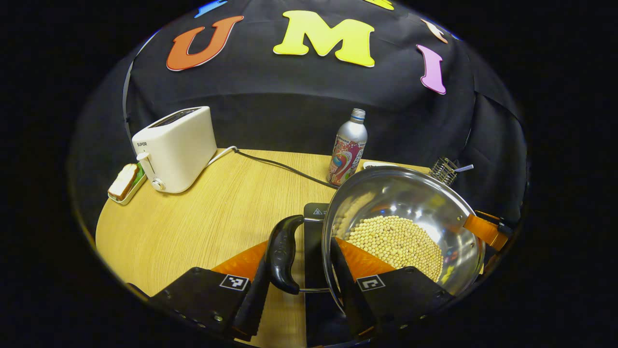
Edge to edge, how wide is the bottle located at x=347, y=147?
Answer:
The true width of the bottle located at x=347, y=147 is 5.9 centimetres.
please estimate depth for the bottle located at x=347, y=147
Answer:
The range from the camera to the bottle located at x=347, y=147 is 27.3 centimetres.
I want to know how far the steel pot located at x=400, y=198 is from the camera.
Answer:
The steel pot located at x=400, y=198 sits 23.6 centimetres from the camera.
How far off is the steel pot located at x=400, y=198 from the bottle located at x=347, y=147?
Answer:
The steel pot located at x=400, y=198 lies at a distance from the bottle located at x=347, y=147 of about 14.4 centimetres.
